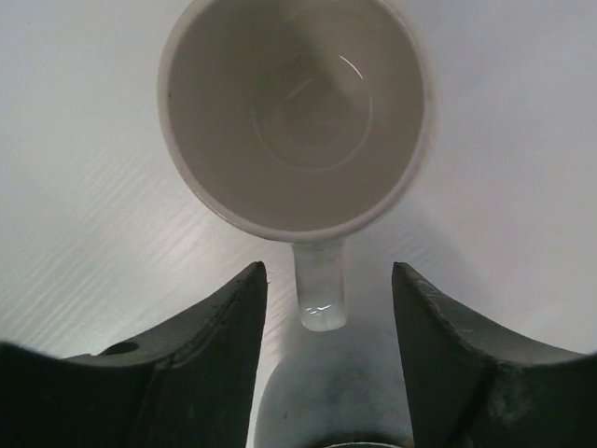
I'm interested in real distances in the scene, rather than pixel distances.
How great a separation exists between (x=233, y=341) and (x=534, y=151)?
17.4 cm

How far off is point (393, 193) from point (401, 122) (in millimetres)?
23

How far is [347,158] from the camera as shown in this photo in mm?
191

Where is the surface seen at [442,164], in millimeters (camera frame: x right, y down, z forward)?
(72, -30, 195)

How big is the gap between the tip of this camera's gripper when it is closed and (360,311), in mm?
81

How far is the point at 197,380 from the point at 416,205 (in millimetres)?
157

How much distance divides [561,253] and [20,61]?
0.945 ft

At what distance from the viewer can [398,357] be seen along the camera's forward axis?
0.192 metres

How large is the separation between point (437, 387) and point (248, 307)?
0.174ft

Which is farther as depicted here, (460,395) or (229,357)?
(229,357)

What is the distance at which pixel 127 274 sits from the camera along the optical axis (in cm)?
22.9

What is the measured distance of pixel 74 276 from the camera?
23.2cm

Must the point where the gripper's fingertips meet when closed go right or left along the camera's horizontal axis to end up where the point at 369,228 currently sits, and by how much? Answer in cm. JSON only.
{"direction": "right", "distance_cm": 2.6}

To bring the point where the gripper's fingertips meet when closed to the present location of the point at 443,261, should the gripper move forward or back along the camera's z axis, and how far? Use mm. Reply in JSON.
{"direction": "forward", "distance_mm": 59}

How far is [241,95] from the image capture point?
0.565 feet

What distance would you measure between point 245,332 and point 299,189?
2.97 inches

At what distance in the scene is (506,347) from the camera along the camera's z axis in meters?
0.068

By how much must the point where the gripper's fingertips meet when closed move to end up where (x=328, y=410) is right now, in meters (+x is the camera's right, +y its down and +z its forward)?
(0.000, 0.054, 0.006)

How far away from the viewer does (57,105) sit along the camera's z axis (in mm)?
208

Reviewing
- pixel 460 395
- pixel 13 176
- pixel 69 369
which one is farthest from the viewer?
pixel 13 176

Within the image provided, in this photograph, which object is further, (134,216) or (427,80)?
(134,216)

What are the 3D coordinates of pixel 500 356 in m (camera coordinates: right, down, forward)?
(0.032, 0.021, 0.061)

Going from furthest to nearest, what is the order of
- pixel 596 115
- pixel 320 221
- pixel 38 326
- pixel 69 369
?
pixel 38 326 > pixel 596 115 > pixel 320 221 > pixel 69 369

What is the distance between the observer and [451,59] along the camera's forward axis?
0.596ft

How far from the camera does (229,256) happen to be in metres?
0.220

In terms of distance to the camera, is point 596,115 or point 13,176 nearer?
point 596,115

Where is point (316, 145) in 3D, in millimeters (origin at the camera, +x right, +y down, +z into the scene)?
(9, -38, 193)
